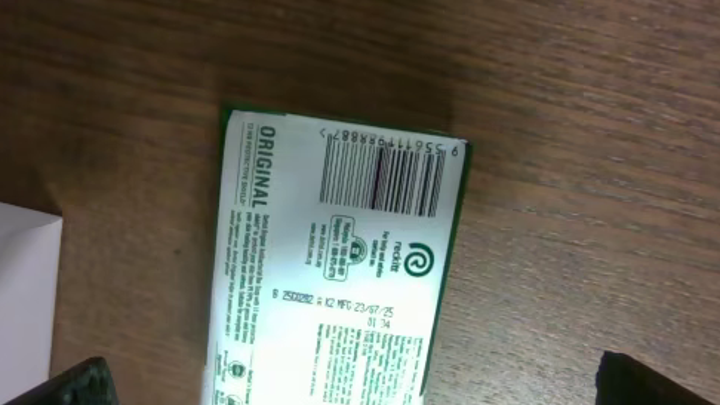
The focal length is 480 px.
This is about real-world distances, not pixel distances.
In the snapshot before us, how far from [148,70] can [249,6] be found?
1.28 inches

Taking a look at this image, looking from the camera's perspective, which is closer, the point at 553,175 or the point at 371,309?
the point at 371,309

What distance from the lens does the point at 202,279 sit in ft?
0.456

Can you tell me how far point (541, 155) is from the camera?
13.0 cm

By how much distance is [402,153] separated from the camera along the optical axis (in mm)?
103

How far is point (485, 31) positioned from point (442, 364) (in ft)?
0.306

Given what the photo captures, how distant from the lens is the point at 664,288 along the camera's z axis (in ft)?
0.447

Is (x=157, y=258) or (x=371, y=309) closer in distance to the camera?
(x=371, y=309)

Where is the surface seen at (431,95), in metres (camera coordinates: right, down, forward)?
(0.019, -0.028, 0.128)

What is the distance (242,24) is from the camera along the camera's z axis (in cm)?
12.6

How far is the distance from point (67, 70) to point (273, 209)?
0.248 feet

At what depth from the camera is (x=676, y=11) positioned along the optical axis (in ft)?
0.405

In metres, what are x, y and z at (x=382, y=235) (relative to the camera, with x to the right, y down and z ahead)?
(0.005, 0.007, 0.106)

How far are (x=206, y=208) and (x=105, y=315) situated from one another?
4.7 centimetres

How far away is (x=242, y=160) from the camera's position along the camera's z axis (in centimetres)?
10.4

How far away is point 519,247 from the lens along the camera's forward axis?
0.135 meters

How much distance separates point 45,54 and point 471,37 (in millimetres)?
115

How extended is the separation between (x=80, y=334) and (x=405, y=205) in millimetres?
110

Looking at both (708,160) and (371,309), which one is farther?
(708,160)

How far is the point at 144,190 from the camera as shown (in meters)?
0.134

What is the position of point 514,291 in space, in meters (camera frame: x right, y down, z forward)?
(0.044, 0.025, 0.137)
